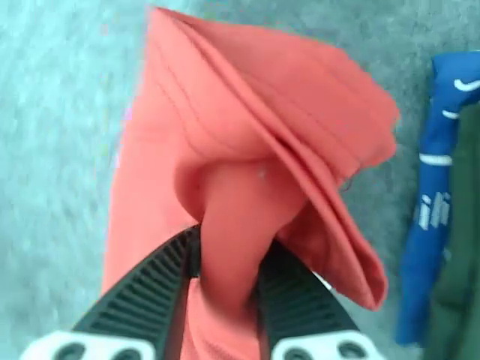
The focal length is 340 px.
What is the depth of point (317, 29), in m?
0.173
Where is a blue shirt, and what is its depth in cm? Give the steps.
Position in the image: (431, 217)
Opposite edges: (411, 343), (461, 51)
Apparent size = √((461 - 411)² + (343 - 51)²) = 296 px
Real size ≈ 15.8 cm
Depth = focal length · real size / apparent size = 340 · 15.8 / 296 = 18.1 cm
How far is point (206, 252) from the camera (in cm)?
11.6
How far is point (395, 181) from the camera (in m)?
0.195
